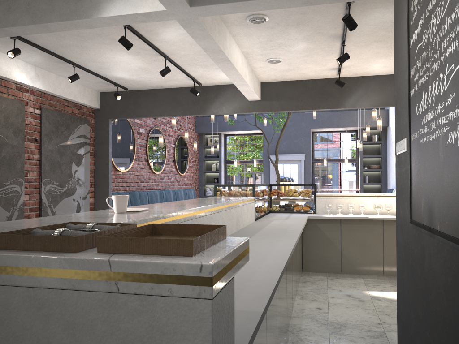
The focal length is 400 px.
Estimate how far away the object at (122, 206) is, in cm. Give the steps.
Opposite edges: (110, 208), (146, 208)
True size ~ 20.8 cm
Size in the image = 146 - 110 = 36 px
Distance from the camera = focal length * true size / size in the image = 400 * 20.8 / 36 = 231.1 cm
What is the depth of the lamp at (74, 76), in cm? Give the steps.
Opposite edges: (73, 66), (79, 79)
True size ~ 19.3 cm
Size in the image = sqrt((79 - 73)**2 + (79 - 66)**2) = 14 px
Distance from the camera = focal length * true size / size in the image = 400 * 19.3 / 14 = 551.4 cm
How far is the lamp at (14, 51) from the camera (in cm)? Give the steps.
Opposite edges: (13, 39), (20, 54)
True size ~ 19.0 cm
Size in the image = sqrt((20 - 13)**2 + (54 - 39)**2) = 17 px
Distance from the camera = focal length * true size / size in the image = 400 * 19.0 / 17 = 447.1 cm
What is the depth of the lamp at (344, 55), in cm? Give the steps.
Opposite edges: (337, 61), (347, 53)
True size ~ 16.0 cm
Size in the image = sqrt((347 - 337)**2 + (61 - 53)**2) = 13 px
Distance from the camera = focal length * true size / size in the image = 400 * 16.0 / 13 = 492.3 cm
